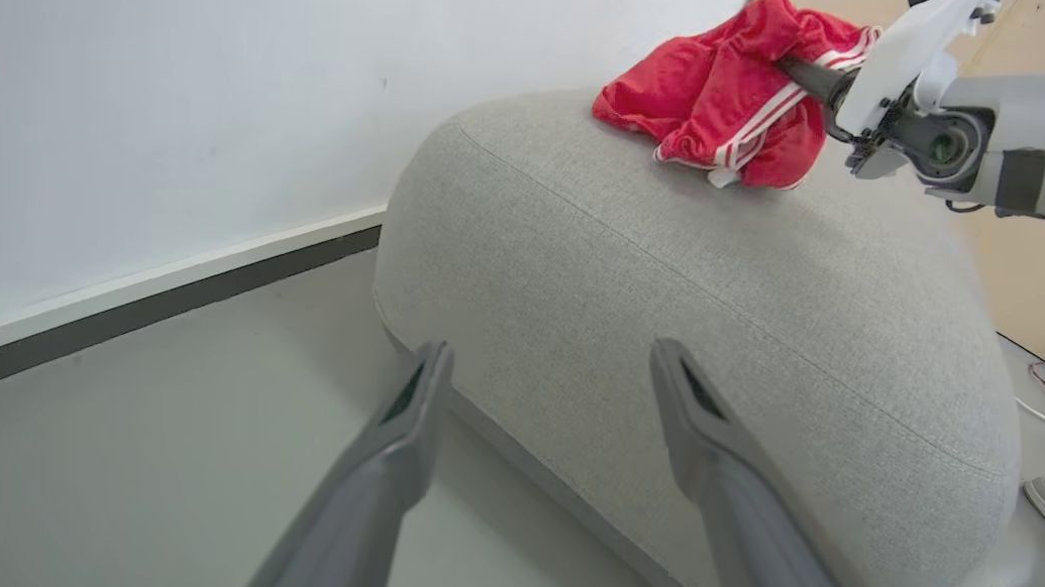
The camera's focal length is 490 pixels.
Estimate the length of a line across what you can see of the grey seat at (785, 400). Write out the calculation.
Physical size ≈ 54.3 cm
Edge pixels: (373, 274), (1018, 471)
Size in the image = sqrt((1018 - 373)^2 + (471 - 274)^2) = 674 px
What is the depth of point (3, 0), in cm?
31.7
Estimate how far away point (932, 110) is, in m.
0.303
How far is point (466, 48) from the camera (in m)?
0.694
